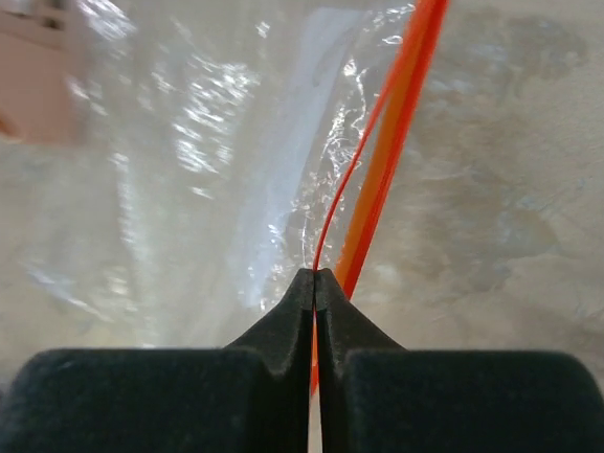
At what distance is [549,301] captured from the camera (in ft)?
0.618

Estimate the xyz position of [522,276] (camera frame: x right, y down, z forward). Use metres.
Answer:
(0.107, 0.024, 0.193)

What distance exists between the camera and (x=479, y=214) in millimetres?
199

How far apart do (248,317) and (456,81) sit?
0.184m

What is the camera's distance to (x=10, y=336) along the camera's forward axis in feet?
1.283

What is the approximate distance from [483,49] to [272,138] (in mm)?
122

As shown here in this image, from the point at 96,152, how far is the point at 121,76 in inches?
2.37

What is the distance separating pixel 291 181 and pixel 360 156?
0.045m

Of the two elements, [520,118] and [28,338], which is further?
[28,338]

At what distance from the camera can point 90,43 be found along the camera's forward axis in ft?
1.011

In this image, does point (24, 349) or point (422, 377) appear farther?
point (24, 349)

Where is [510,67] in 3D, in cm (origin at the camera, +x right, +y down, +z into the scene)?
(9.7, -7.4, 18.8)

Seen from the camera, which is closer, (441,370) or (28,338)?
(441,370)

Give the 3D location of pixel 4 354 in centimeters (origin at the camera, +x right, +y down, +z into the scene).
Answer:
(-28.5, 12.2, 39.8)

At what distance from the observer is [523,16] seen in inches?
7.24

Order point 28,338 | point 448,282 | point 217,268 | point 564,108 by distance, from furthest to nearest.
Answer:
point 28,338, point 217,268, point 448,282, point 564,108

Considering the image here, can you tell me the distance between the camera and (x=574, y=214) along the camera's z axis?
0.594ft

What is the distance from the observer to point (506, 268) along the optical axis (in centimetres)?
19.5

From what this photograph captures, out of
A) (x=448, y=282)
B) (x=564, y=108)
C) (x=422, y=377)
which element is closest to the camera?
(x=422, y=377)

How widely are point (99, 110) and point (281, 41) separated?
0.517ft

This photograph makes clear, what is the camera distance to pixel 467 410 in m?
0.030

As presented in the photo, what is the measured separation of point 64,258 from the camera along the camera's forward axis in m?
0.345

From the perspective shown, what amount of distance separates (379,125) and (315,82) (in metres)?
0.046
